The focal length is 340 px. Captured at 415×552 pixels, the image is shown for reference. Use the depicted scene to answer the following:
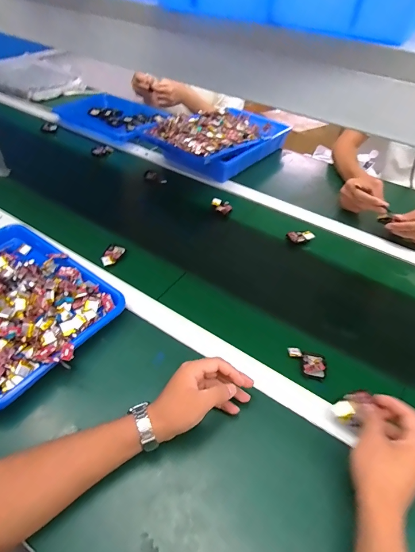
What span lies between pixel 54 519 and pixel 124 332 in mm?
251

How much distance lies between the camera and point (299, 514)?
15.44 inches

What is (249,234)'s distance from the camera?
804 mm

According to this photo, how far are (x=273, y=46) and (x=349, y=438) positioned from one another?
434 mm

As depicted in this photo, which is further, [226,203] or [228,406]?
[226,203]

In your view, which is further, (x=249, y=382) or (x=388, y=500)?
(x=249, y=382)

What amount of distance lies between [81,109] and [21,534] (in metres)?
1.16

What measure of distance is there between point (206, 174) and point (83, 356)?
51.8 centimetres

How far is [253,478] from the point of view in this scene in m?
0.42

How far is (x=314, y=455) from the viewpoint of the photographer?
43.1 cm

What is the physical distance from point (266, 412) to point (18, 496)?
0.30 meters

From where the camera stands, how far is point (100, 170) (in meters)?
0.94

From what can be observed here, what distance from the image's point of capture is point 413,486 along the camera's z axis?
1.153 feet

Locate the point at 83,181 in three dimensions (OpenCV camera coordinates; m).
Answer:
(-0.348, -0.266, 0.946)

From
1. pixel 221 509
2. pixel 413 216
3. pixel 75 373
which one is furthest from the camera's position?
pixel 413 216

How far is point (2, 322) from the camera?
19.41 inches

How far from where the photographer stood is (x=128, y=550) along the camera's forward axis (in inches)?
14.13

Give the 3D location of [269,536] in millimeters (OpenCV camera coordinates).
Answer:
(70, 291, 377)

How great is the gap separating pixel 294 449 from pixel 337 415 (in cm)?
7.1

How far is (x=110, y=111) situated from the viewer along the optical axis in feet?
3.54

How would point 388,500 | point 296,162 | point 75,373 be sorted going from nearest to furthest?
point 388,500 → point 75,373 → point 296,162

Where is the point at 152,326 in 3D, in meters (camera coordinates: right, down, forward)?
(-0.093, 0.084, 0.565)
